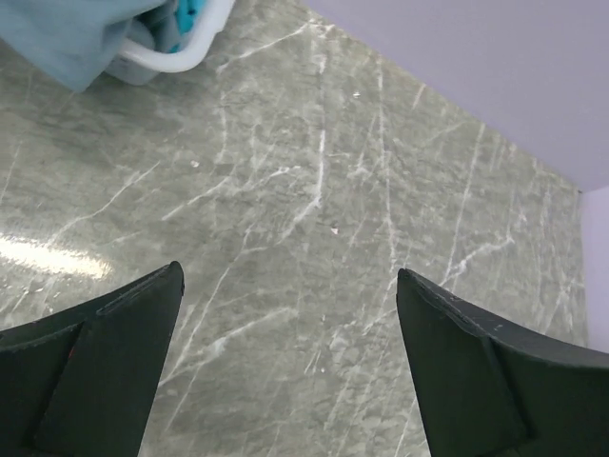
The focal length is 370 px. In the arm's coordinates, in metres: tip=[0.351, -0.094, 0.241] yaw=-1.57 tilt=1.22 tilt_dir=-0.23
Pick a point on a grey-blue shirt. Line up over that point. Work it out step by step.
Grey-blue shirt: at (67, 33)
Spot straight below the gripper: (166, 305)
Offset right in the picture ≈ -0.100 m
Offset up in the picture ≈ 0.145 m
Picture right, in the arm's axes = (cos(yaw), sin(yaw)) = (cos(-1.57), sin(-1.57)) = (0.001, -1.000)
Picture up, in the arm's axes = (-sin(yaw), cos(yaw)) = (1.000, 0.001)
Move = offset right × picture right + offset up × picture up = -0.100 × (0.001, -1.000) + 0.145 × (1.000, 0.001) = (0.145, 0.100) m
New position = tip + move = (0.351, -0.094) + (0.145, 0.100) = (0.496, 0.006) m
Distance to move = √(0.145² + 0.100²) = 0.176 m
Lined up to begin with (within 0.02 m)? 0.176 ≥ 0.02, so no
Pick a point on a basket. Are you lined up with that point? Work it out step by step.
Basket: at (181, 52)
Spot straight below the gripper: (166, 305)
Offset right in the picture ≈ -0.032 m (as if seen from straight overhead; perspective puts the point's pixel right of the landing spot)
Offset up in the picture ≈ 0.178 m
Picture right, in the arm's axes = (cos(yaw), sin(yaw)) = (cos(-1.57), sin(-1.57)) = (0.001, -1.000)
Picture up, in the arm's axes = (-sin(yaw), cos(yaw)) = (1.000, 0.001)
Move = offset right × picture right + offset up × picture up = -0.032 × (0.001, -1.000) + 0.178 × (1.000, 0.001) = (0.178, 0.032) m
New position = tip + move = (0.351, -0.094) + (0.178, 0.032) = (0.529, -0.062) m
Distance to move = √(0.178² + 0.032²) = 0.181 m
Lined up (within 0.02 m)? 0.181 ≥ 0.02, so no
